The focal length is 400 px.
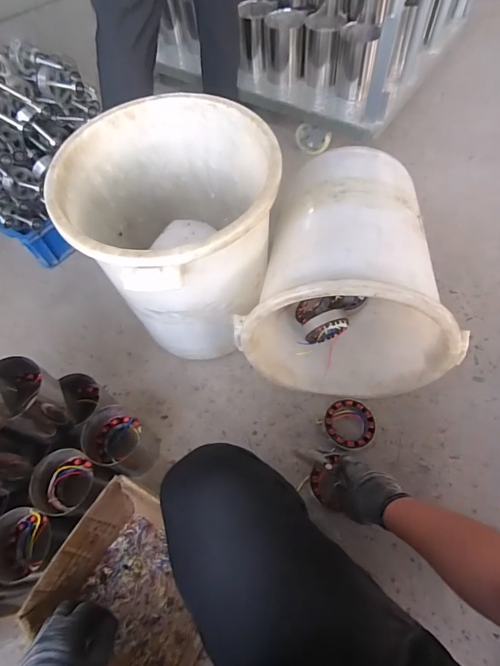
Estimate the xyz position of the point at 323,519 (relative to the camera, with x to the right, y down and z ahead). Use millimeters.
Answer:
(158, 399, 859)

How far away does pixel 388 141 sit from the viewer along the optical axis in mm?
1398

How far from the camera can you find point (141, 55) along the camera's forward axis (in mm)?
907

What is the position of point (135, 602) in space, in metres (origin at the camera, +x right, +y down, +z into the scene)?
(-0.226, 0.529, 0.788)

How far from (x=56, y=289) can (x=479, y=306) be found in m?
1.200

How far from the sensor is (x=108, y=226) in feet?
2.890

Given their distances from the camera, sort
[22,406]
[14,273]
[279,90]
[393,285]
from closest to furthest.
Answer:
1. [393,285]
2. [22,406]
3. [14,273]
4. [279,90]

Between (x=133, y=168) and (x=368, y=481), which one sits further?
(x=133, y=168)

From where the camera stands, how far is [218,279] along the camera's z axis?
2.364 feet

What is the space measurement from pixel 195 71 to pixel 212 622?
169.9 cm

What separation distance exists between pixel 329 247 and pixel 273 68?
87.1cm

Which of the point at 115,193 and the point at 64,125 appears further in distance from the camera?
the point at 64,125

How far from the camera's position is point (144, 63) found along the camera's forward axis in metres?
0.923

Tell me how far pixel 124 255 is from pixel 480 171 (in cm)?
122.8

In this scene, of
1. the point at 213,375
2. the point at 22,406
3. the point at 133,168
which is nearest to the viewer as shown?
the point at 22,406

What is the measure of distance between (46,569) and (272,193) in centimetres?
76.4

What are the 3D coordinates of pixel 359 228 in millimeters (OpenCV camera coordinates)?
(202, -192, 742)

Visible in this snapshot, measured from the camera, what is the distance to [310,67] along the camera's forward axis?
125.5 cm

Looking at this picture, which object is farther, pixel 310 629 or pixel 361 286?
pixel 361 286

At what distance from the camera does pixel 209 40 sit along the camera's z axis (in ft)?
3.661

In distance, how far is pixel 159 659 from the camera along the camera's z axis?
0.747 metres

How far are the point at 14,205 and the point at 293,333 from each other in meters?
0.795

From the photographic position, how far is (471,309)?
1.064m
